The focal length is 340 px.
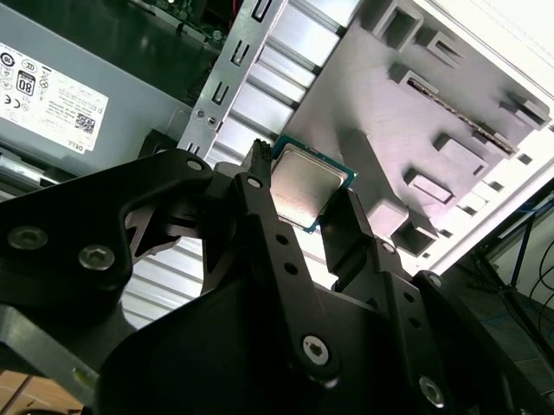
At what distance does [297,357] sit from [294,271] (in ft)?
0.082

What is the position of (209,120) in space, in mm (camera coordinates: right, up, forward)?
(-35, 44, 181)

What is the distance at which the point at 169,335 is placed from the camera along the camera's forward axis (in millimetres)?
63

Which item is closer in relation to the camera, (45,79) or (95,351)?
(95,351)

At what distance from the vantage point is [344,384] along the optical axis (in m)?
0.067

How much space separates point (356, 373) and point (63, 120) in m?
0.206

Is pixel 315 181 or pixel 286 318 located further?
pixel 315 181

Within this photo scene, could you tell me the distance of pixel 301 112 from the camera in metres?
0.346

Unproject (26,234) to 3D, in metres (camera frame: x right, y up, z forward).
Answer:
(-0.048, -0.006, 0.065)

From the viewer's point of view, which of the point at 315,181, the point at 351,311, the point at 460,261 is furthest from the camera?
the point at 460,261

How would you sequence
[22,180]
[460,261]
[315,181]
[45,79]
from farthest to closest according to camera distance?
[460,261], [22,180], [45,79], [315,181]

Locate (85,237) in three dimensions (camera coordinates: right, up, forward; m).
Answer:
(-0.040, -0.007, 0.071)

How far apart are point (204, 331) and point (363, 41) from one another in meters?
0.311

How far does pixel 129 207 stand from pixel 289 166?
2.92 inches

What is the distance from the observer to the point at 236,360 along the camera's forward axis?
0.211 feet

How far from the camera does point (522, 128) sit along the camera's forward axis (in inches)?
13.67

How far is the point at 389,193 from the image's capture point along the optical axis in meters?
0.247

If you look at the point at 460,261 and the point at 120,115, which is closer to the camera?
the point at 120,115

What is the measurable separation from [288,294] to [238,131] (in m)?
0.309

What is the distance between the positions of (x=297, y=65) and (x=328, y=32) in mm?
40

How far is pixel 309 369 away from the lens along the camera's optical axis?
0.060m

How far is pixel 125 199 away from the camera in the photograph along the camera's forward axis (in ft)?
0.278

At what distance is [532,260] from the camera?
1.365 metres
